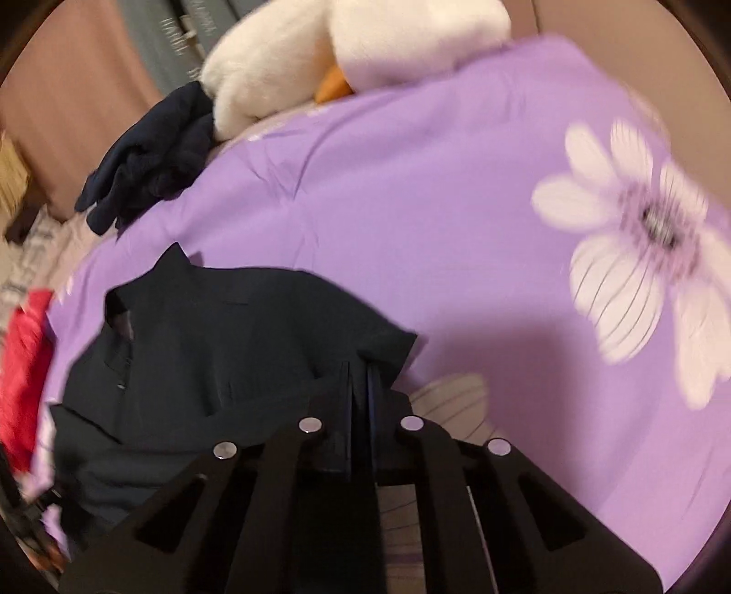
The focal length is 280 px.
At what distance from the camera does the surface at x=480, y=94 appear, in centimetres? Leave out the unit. 21.8
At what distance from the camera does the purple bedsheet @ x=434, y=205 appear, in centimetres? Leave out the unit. 20.1
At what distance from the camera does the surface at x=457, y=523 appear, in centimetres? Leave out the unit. 4.1
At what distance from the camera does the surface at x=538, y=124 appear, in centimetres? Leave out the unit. 20.0
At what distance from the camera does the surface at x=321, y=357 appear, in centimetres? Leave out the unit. 15.2
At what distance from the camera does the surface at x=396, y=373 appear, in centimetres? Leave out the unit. 13.4
